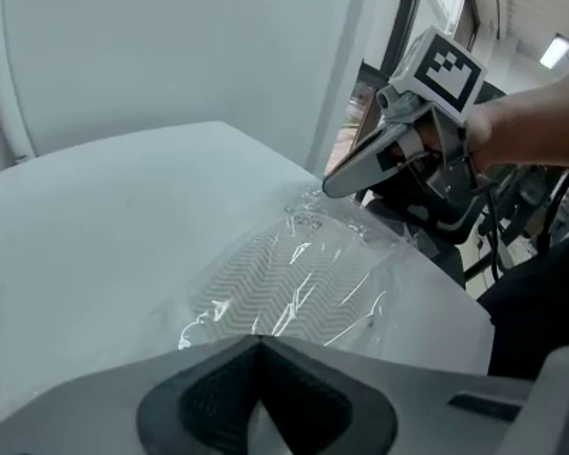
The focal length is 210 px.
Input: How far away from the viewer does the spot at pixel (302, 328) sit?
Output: The depth is 15.0 centimetres.
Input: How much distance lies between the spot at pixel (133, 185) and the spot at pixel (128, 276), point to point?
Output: Roughly 13.6 centimetres.
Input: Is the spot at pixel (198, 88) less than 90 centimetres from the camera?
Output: Yep.
